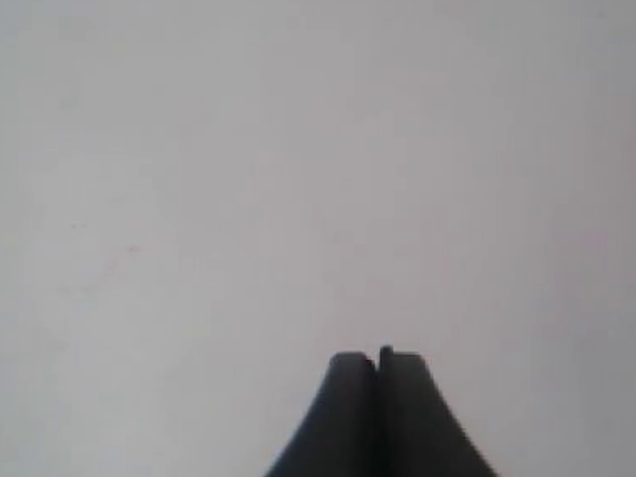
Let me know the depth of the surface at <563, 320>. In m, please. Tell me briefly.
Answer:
0.234 metres, roughly.
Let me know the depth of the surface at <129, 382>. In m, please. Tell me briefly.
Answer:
0.242 metres, roughly.
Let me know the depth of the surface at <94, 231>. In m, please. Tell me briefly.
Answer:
0.244 metres, roughly.
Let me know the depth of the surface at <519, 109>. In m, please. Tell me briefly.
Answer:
0.237 metres, roughly.
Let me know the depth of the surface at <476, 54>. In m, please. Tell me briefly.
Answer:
0.239 metres, roughly.
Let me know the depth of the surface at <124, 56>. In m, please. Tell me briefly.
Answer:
0.246 metres, roughly.
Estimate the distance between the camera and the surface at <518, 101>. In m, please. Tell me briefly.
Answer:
Looks like 0.237 metres.
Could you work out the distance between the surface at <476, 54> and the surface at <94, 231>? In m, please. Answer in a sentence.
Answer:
I'd say 0.123 metres.
